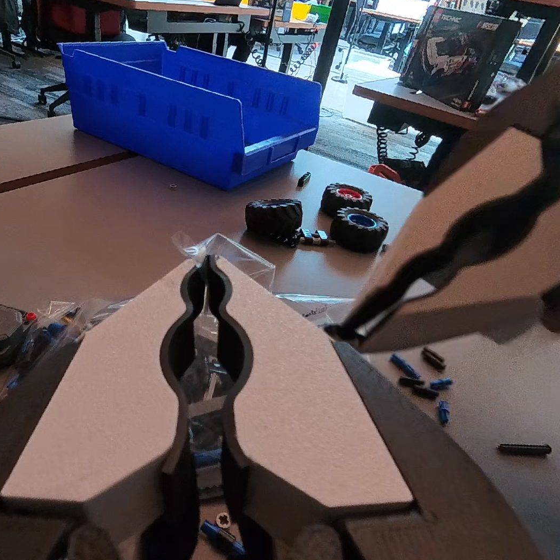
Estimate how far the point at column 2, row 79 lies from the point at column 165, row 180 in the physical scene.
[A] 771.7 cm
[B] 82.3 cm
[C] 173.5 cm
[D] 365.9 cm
D
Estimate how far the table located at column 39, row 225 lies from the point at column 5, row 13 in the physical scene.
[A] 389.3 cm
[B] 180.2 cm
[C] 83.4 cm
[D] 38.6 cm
A
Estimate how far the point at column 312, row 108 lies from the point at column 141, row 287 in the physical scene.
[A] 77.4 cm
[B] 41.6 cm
B
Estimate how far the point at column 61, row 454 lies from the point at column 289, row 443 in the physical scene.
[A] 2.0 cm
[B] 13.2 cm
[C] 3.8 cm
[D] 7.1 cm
C
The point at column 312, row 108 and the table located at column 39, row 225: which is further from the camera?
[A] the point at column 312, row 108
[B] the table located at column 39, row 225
A
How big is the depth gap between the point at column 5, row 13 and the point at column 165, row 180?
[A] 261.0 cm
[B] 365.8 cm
A
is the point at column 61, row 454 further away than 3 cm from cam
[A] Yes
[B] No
A
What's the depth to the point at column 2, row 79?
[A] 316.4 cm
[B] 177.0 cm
A
